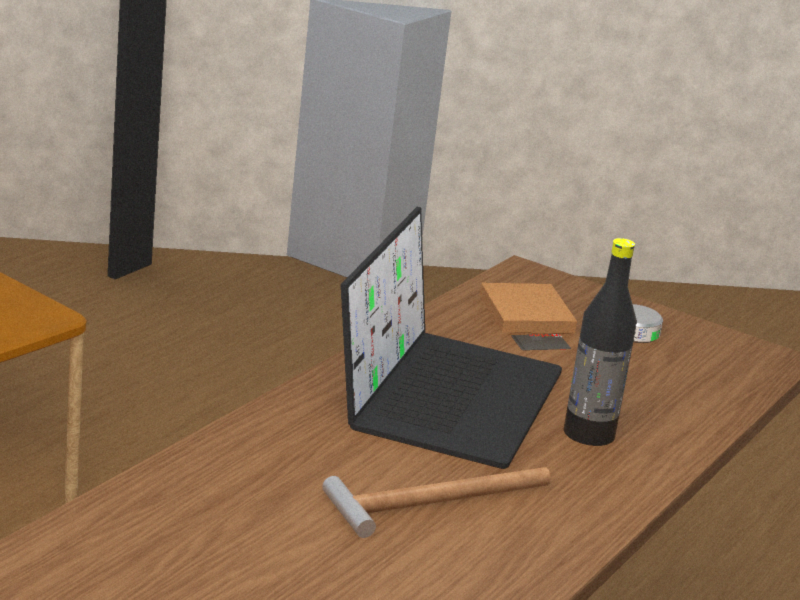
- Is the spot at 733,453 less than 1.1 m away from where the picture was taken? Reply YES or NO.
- NO
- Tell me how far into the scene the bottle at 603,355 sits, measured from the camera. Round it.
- 2.3 m
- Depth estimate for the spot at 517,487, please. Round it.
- 2.2 m
